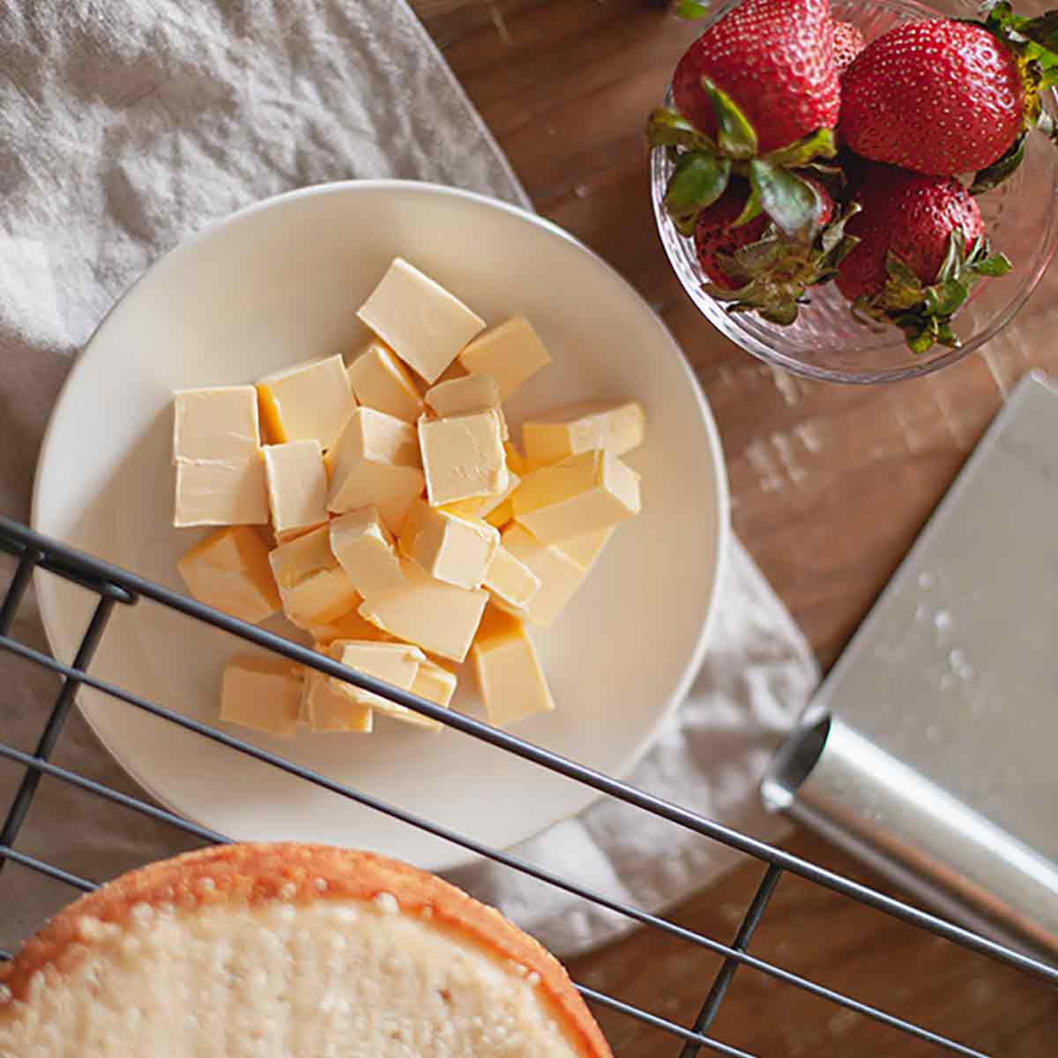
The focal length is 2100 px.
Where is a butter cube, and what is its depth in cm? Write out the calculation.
Position in the image: (419, 319)
Edge pixels: (380, 282), (456, 353)
Size in pixels = √((456 - 380)² + (353 - 282)²) = 104 px
Physical size ≈ 2.3 cm
Distance from the camera = focal length × physical size / size in pixels = 2100 × 2.3 / 104 = 46.4 cm
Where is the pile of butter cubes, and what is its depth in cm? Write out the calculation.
Position in the image: (398, 512)
Edge pixels: (212, 605), (635, 402)
Size in pixels = √((635 - 212)² + (605 - 402)²) = 469 px
Physical size ≈ 10.4 cm
Distance from the camera = focal length × physical size / size in pixels = 2100 × 10.4 / 469 = 46.6 cm
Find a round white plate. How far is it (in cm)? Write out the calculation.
Position in the image: (308, 313)
Edge pixels: (128, 292), (641, 747)
Size in pixels = √((641 - 128)² + (747 - 292)²) = 686 px
Physical size ≈ 15.5 cm
Distance from the camera = focal length × physical size / size in pixels = 2100 × 15.5 / 686 = 47.4 cm
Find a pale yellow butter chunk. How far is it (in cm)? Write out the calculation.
Position in the image: (428, 614)
Edge pixels: (366, 599), (476, 624)
Size in pixels = √((476 - 366)² + (624 - 599)²) = 113 px
Physical size ≈ 2.5 cm
Distance from the camera = focal length × physical size / size in pixels = 2100 × 2.5 / 113 = 46.5 cm
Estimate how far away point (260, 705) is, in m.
0.469
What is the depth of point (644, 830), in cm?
50.8
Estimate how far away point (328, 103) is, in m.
0.485
